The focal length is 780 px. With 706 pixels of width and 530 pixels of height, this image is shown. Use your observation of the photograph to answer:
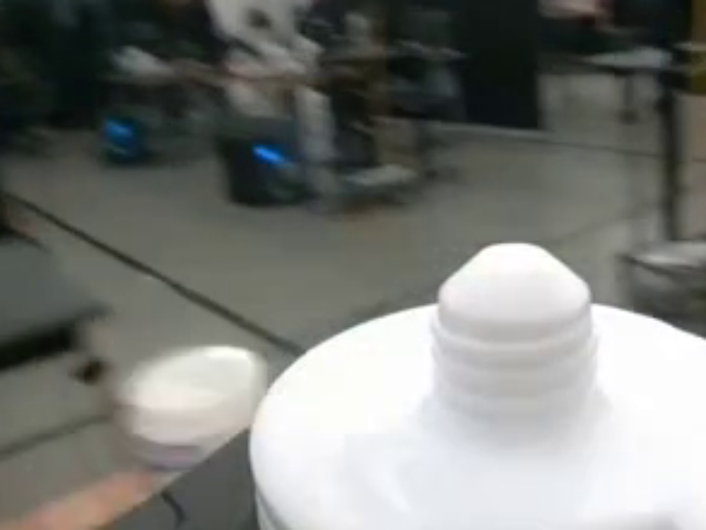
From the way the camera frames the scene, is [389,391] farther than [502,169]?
No

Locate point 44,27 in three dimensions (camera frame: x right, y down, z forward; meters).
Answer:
(-2.109, -1.630, 5.600)

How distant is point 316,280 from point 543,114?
8.854 feet

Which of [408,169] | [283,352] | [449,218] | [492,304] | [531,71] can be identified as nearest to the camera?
[492,304]

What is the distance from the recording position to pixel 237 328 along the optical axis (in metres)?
3.31

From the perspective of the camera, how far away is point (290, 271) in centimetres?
389.1

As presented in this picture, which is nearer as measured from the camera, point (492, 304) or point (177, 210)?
point (492, 304)

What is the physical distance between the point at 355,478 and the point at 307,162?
16.030ft

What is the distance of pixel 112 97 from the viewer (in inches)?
225.71

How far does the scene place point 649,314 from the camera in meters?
2.95

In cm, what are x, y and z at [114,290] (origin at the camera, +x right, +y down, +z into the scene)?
(-115.7, 12.8, 392.0)

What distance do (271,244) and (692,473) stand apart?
168.78 inches

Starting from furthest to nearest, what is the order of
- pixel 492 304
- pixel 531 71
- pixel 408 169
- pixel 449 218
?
pixel 531 71
pixel 408 169
pixel 449 218
pixel 492 304

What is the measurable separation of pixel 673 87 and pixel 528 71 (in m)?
2.90

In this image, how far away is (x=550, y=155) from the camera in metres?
5.24

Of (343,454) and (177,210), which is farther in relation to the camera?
(177,210)

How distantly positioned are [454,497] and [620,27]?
10.295 ft

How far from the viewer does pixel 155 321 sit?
349.1cm

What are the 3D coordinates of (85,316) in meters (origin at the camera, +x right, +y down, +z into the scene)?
(-0.334, 0.066, 1.008)

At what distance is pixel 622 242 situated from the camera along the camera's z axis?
3.67 meters

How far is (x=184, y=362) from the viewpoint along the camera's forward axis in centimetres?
64.2

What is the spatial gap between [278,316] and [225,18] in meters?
3.00

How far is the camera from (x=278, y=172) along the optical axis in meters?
4.90
